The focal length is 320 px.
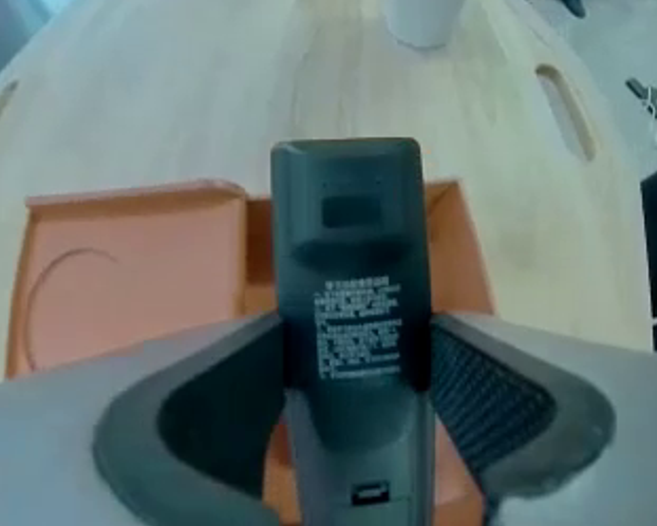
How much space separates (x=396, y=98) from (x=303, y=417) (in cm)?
24.1

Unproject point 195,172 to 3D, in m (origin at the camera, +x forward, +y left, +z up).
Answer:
(0.243, 0.108, 0.068)

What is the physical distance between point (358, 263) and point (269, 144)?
175 millimetres

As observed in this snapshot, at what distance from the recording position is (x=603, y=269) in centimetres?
20.0

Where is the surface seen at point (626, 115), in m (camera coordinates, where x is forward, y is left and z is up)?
(0.949, -1.293, 0.537)

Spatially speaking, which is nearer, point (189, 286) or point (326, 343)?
point (326, 343)

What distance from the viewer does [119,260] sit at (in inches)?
6.04

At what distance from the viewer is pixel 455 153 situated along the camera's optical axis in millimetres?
229

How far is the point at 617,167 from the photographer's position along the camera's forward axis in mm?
213

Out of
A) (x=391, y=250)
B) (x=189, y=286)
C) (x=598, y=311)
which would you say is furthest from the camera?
(x=598, y=311)

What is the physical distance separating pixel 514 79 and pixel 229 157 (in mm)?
274

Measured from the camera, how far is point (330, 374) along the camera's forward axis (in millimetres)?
116

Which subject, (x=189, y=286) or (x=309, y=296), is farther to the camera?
(x=189, y=286)

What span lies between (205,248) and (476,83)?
0.864 feet

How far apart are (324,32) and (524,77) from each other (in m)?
0.211

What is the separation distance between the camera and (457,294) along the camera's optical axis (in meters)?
0.183

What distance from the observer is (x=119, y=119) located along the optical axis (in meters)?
0.261

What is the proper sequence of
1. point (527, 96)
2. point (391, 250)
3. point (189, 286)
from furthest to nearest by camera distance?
point (527, 96) → point (189, 286) → point (391, 250)

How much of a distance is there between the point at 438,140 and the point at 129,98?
0.300 m

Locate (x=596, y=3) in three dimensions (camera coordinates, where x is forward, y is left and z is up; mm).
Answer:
(1068, -1590, 1382)

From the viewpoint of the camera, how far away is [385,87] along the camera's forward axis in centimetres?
24.7

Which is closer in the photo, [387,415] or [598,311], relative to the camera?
[387,415]

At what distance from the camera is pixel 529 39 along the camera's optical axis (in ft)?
0.816
